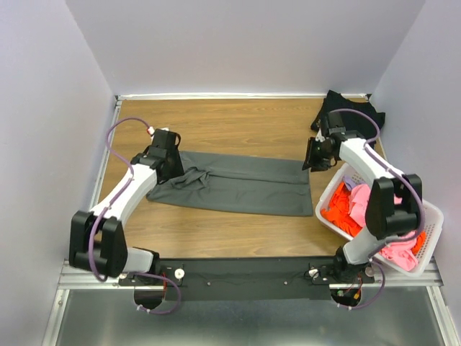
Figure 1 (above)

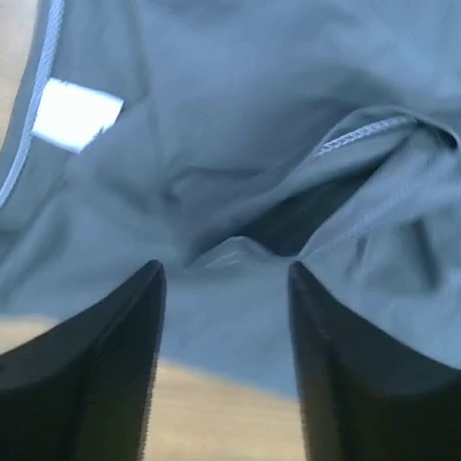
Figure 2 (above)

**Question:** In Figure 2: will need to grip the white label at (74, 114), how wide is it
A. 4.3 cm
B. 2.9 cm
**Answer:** B. 2.9 cm

